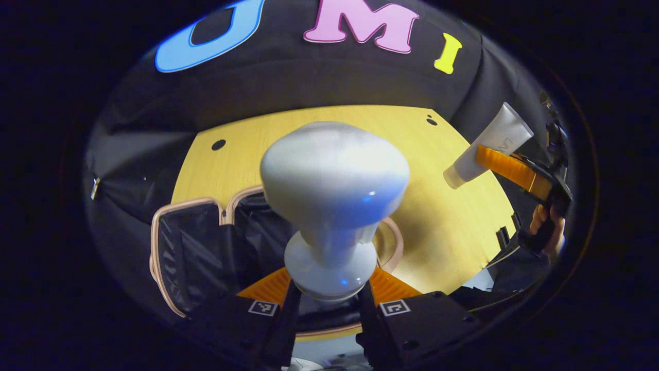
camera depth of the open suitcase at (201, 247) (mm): 217
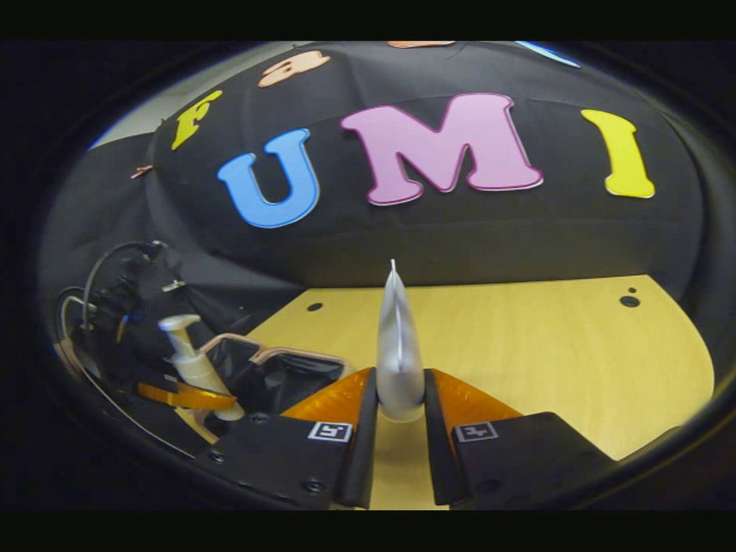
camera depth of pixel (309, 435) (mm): 65
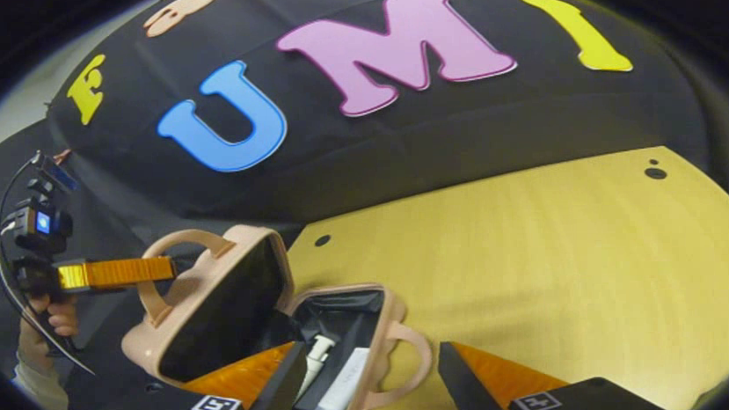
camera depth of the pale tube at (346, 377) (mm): 301
